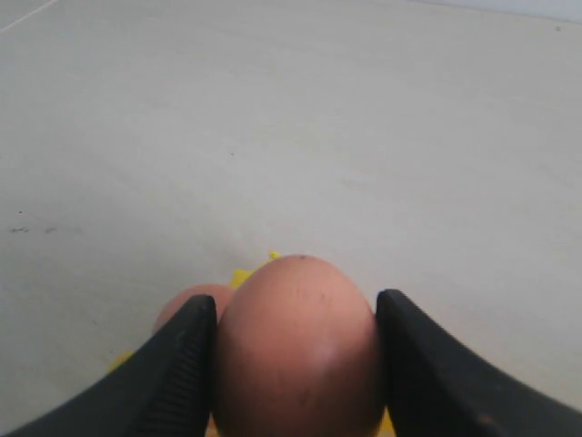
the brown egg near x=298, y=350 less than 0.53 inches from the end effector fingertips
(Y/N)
N
